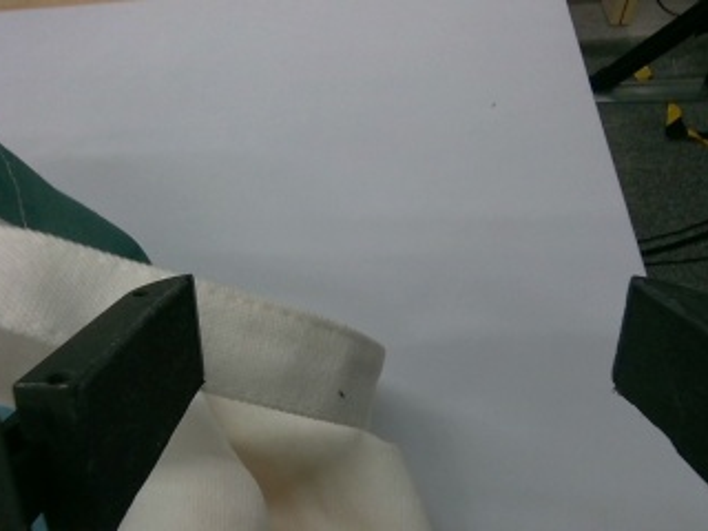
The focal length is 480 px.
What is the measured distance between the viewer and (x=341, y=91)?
0.998ft

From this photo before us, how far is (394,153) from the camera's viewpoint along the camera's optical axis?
0.861ft

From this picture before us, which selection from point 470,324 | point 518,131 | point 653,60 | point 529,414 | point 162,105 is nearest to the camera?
point 529,414

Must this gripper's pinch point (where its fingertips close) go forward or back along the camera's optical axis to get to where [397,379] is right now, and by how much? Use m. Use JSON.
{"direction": "forward", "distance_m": 0.077}

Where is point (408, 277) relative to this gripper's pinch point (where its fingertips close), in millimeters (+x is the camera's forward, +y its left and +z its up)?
(103, -13, 1)

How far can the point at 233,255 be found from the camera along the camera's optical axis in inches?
9.33

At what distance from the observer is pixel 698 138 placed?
1075mm

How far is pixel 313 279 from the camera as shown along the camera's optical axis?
22.2 cm

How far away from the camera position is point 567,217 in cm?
22.1

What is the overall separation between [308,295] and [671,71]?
54.48 inches

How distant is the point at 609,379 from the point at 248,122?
0.787ft

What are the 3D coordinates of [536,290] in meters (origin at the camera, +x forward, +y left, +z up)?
(0.202, -0.078, -0.011)

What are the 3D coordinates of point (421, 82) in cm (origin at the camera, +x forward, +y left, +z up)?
(29.8, -4.2, 11.4)

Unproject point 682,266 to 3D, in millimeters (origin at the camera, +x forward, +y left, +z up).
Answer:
(898, -629, -2)

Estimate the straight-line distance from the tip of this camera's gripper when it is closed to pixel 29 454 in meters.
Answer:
0.08

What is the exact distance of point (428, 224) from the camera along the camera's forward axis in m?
0.23

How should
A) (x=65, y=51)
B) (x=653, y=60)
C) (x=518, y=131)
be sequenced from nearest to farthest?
(x=518, y=131) → (x=65, y=51) → (x=653, y=60)

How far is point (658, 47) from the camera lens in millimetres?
1089

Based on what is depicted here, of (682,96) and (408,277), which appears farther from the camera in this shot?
(682,96)

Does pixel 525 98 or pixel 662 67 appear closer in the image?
pixel 525 98

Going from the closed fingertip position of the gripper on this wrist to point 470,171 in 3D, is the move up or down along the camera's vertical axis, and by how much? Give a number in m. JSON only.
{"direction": "up", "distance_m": 0.055}

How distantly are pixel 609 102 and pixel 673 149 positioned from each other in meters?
0.20

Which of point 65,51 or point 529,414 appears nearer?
point 529,414

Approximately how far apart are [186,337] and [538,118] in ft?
0.79

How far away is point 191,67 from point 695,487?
36.8 centimetres

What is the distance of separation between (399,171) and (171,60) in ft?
0.70

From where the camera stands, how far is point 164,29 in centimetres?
38.7
